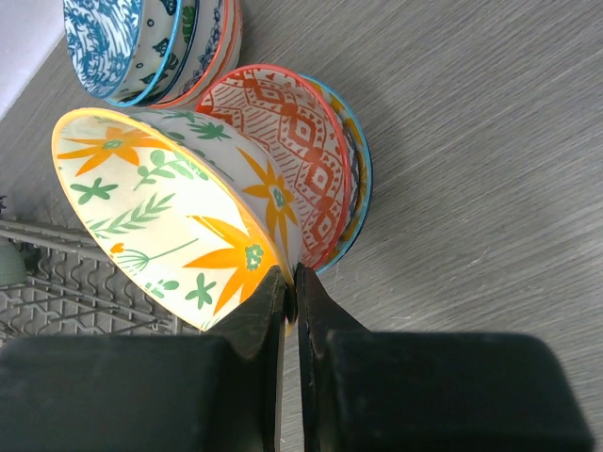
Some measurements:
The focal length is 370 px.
**Question:** Give the pixel coordinates of a red bowl.
**Answer:** column 292, row 141

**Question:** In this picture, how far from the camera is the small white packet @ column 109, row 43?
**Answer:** I can't spot any small white packet.

